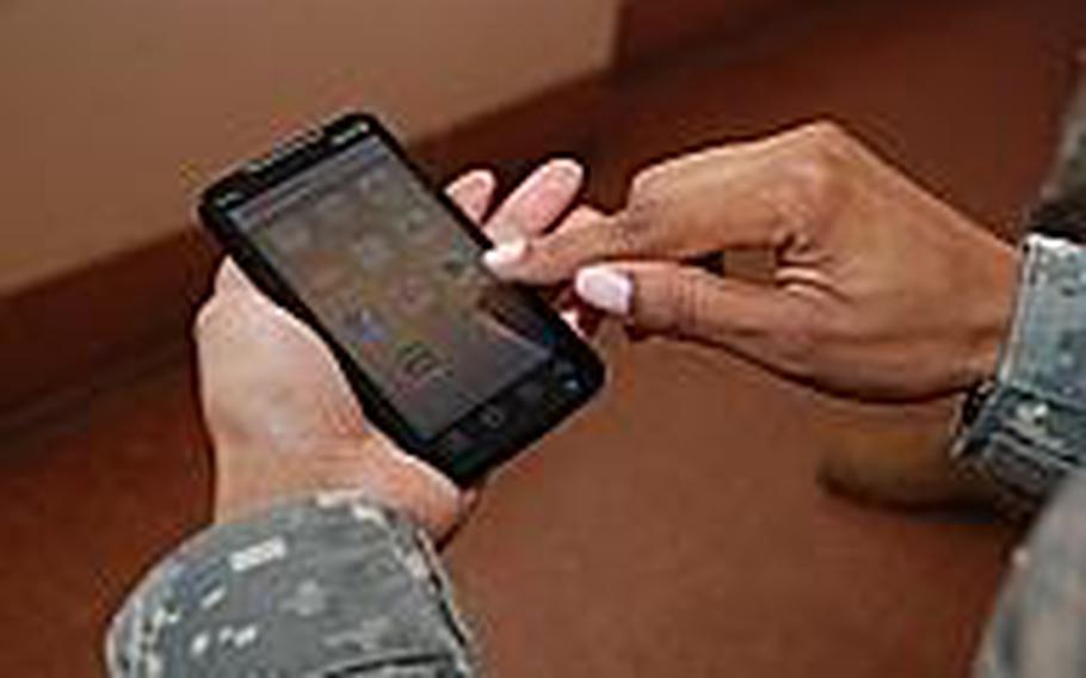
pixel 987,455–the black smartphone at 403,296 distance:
18.5 cm
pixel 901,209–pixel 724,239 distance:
5.2 cm
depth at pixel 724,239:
80.0 cm
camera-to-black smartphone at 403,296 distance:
82.6 cm
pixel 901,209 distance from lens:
79.7 cm
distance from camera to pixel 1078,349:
72.3 cm
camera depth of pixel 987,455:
75.3 cm
